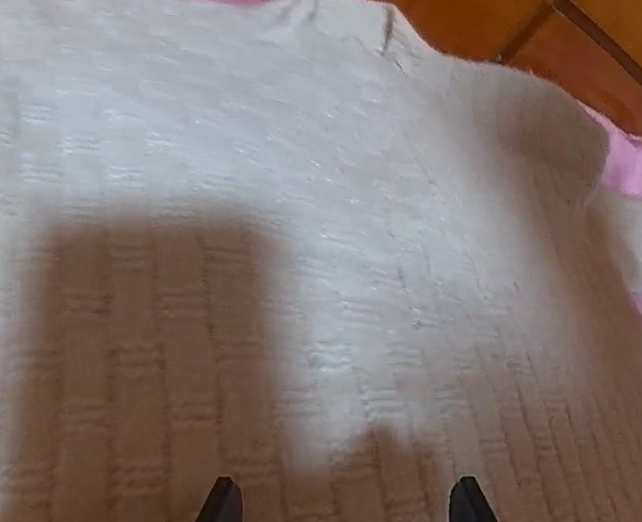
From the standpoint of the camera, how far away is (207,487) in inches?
5.03

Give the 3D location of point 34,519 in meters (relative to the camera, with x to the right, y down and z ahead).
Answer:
(-0.077, 0.062, 0.100)

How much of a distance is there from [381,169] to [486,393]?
0.12m

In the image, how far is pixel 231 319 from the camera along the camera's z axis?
0.16 m

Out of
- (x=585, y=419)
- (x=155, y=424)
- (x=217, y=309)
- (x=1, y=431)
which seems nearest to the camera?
(x=1, y=431)

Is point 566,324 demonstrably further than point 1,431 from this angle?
Yes

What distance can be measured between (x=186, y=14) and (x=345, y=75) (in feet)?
0.35

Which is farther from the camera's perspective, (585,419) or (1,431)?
(585,419)

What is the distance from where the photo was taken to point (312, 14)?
333mm

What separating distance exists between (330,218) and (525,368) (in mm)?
114

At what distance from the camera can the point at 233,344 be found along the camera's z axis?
0.523ft

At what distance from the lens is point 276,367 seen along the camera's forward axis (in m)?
0.16

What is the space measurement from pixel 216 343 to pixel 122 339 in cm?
3.1

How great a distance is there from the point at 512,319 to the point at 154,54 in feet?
0.74

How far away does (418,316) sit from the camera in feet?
0.66

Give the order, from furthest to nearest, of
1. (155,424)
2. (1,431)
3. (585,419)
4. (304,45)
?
1. (304,45)
2. (585,419)
3. (155,424)
4. (1,431)

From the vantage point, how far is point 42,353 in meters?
0.13

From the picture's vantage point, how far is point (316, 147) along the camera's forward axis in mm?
232

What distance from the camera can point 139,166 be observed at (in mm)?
180

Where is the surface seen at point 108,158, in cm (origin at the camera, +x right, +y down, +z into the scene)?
(-8.1, -4.3, 17.7)

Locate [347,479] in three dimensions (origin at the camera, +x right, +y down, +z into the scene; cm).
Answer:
(0.8, 6.9, 14.7)
